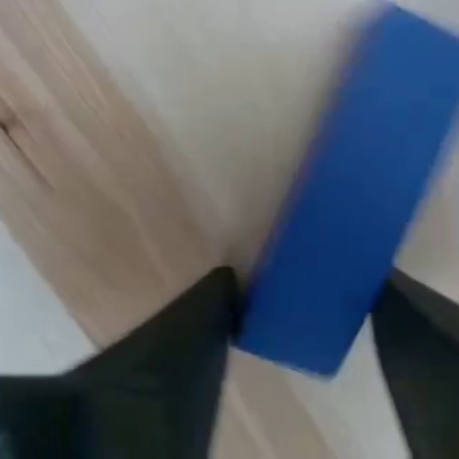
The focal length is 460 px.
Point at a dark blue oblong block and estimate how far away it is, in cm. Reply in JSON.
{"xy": [414, 65], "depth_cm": 8.3}
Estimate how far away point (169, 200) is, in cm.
9.9
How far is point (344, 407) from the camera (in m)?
0.114
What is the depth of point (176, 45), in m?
0.091
